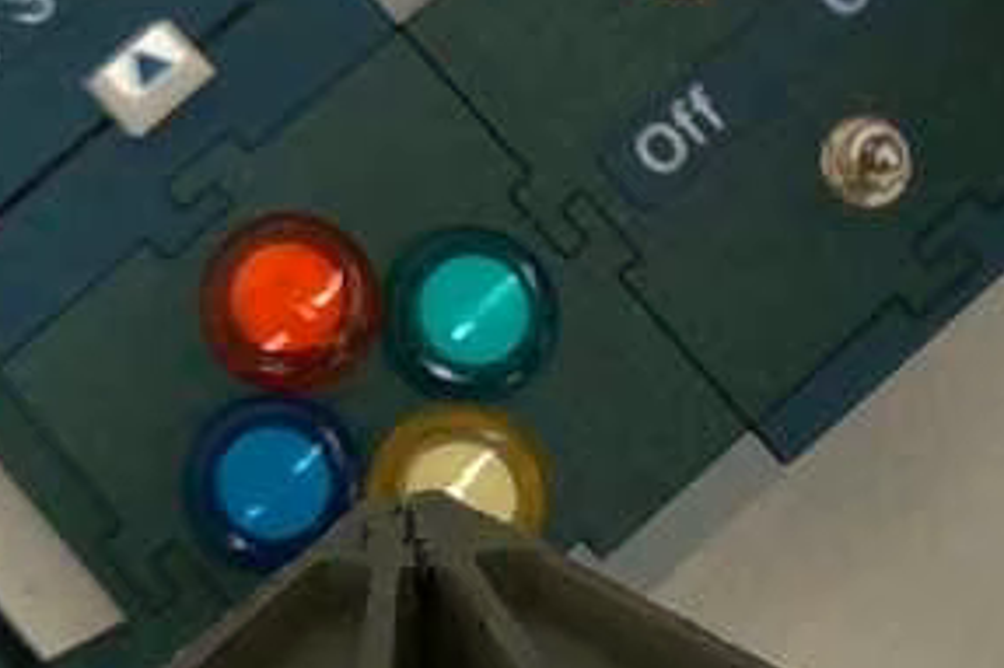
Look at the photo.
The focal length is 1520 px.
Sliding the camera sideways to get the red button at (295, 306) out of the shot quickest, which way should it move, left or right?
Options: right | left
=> right
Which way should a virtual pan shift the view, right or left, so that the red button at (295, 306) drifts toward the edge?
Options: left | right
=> right
